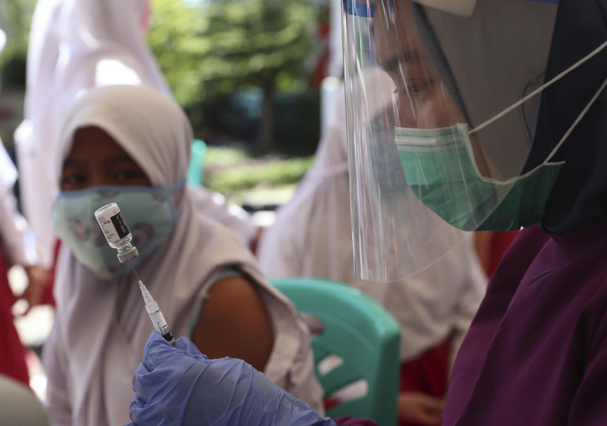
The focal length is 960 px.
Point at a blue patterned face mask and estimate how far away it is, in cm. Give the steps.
Pixel: (133, 208)
Opposite edges: (56, 234), (175, 213)
Apparent size = sqrt((175 - 56)^2 + (234 - 213)^2) = 121 px
Physical size: about 12.4 cm
Depth = focal length * physical size / apparent size = 960 * 12.4 / 121 = 98.4 cm
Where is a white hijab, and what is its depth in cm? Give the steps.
Pixel: (168, 275)
Opposite edges: (125, 422), (153, 91)
Apparent size = sqrt((153 - 125)^2 + (422 - 91)^2) = 332 px
Physical size: about 35.1 cm
Depth = focal length * physical size / apparent size = 960 * 35.1 / 332 = 101.5 cm
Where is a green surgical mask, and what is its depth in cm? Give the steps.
Pixel: (466, 184)
Opposite edges: (398, 149), (543, 213)
Apparent size = sqrt((543 - 398)^2 + (213 - 149)^2) = 158 px
Physical size: about 11.5 cm
Depth = focal length * physical size / apparent size = 960 * 11.5 / 158 = 69.9 cm
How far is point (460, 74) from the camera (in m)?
0.68
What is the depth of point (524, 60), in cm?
66.5
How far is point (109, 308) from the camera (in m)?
1.01
